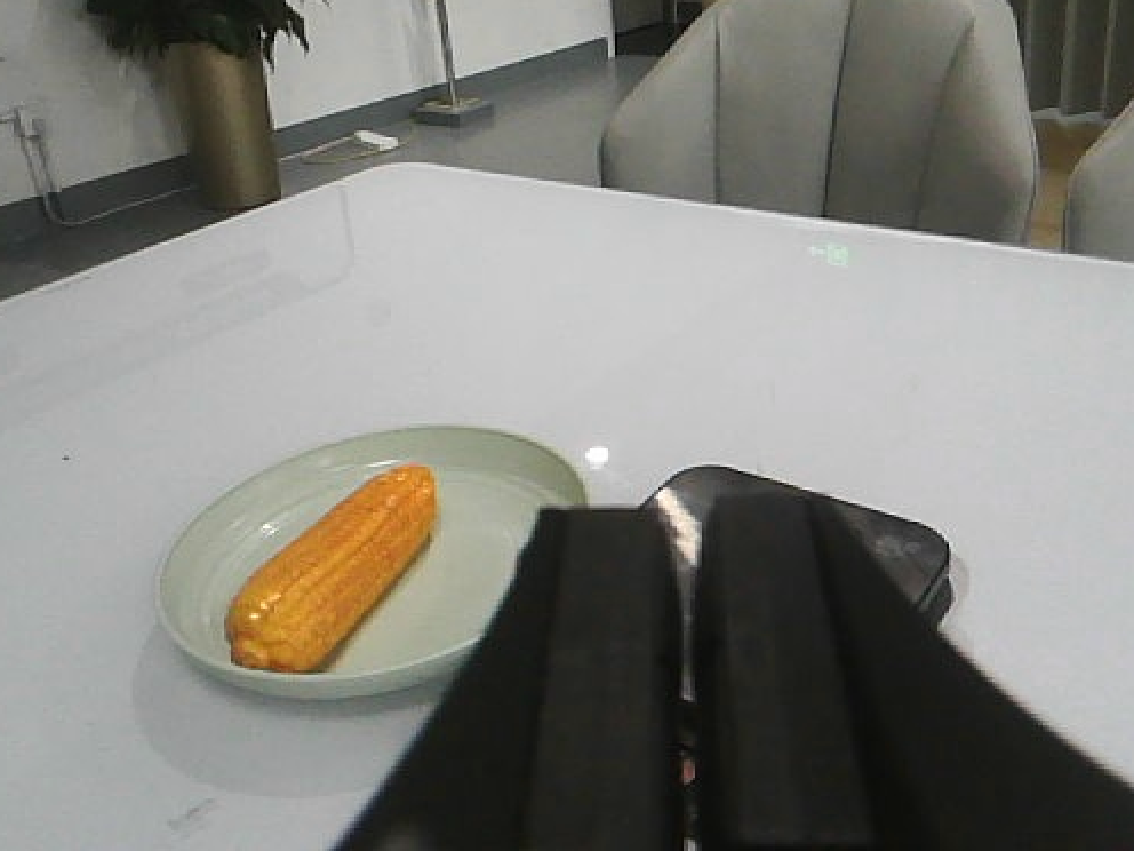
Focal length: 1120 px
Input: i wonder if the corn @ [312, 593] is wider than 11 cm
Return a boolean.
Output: False
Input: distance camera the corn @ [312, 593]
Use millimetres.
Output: The corn @ [312, 593] sits about 468 mm away.
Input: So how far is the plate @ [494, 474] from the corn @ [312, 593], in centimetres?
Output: The distance is about 14.4 cm.
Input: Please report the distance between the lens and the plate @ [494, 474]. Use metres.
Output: The camera is 0.598 m from the plate @ [494, 474].
